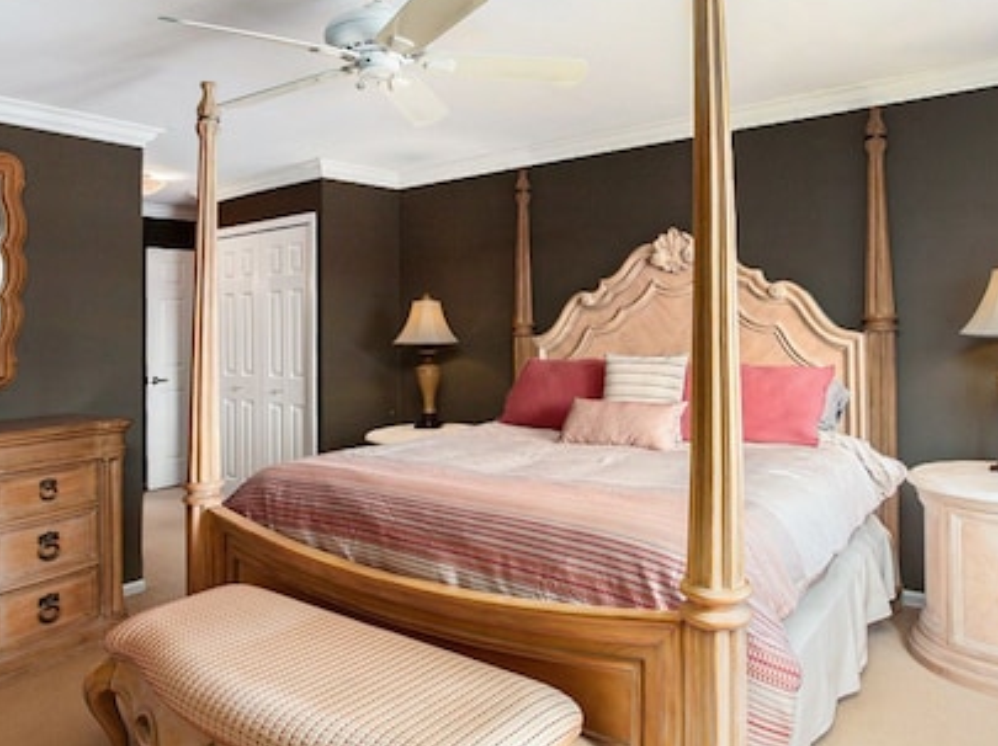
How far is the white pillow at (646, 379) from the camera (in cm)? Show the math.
Edge pixels: (603, 379), (686, 379)
Physical size ~ 38.2 cm
Size in pixels = 686 - 603 = 83 px
Focal length ~ 750 px
Distance from the camera = focal length * physical size / size in pixels = 750 * 38.2 / 83 = 345.2 cm
